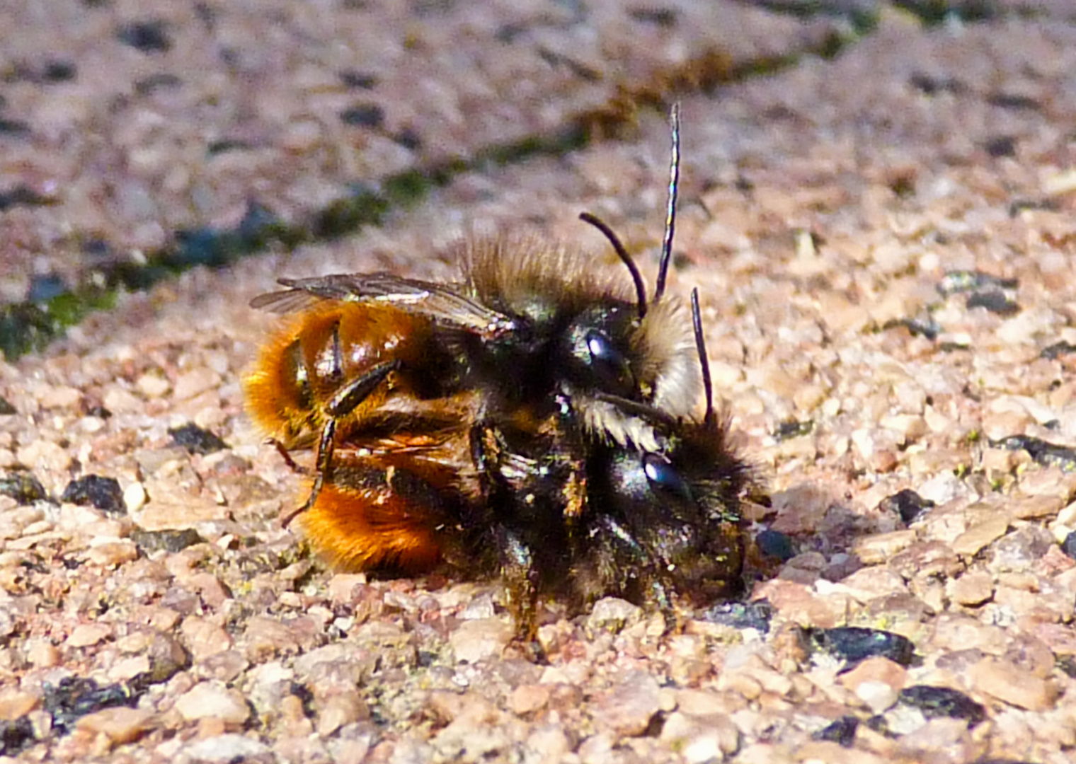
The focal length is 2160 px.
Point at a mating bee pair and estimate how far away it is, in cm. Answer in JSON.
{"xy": [508, 426], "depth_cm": 6.3}
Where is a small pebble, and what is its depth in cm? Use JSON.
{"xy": [213, 704], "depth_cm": 5.7}
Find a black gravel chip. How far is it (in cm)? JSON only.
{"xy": [864, 644], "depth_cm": 5.9}
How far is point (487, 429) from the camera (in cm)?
6.2
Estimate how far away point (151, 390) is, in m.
0.07
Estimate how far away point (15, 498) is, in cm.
6.7
